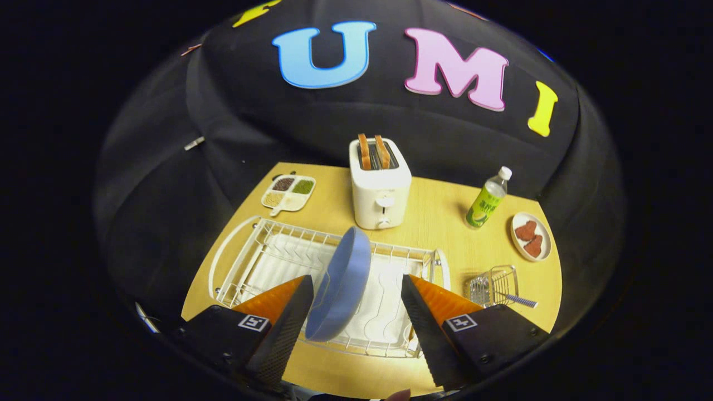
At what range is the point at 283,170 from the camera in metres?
0.618

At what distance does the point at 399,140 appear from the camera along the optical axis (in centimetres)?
55.3

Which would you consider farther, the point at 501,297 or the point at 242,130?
the point at 242,130

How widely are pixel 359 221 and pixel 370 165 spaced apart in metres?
0.154

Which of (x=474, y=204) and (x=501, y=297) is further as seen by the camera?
(x=474, y=204)

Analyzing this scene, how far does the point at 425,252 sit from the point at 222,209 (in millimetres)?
915

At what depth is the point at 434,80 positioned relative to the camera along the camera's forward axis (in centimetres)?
35.8

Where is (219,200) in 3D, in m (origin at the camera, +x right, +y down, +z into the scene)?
(-0.703, -0.040, 0.700)

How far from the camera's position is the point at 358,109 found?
48.4cm

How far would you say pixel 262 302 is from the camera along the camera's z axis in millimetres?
88

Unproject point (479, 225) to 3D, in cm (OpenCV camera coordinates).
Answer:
(31.9, 5.4, 42.0)

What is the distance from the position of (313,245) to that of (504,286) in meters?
0.479

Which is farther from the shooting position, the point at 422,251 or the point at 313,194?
the point at 313,194

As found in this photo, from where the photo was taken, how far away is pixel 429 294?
0.104 metres

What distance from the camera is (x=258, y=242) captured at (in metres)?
0.381

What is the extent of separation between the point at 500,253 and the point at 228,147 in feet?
3.565

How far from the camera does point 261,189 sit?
21.46 inches

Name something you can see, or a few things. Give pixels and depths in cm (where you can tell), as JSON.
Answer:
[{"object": "blue plate", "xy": [341, 281]}, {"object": "white toaster", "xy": [381, 191], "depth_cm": 33.7}, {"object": "green-labelled bottle", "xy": [487, 200], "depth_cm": 35.8}, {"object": "striped handle", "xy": [522, 301]}, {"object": "white wire dish rack", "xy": [262, 253]}, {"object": "small wire basket", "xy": [486, 287]}]
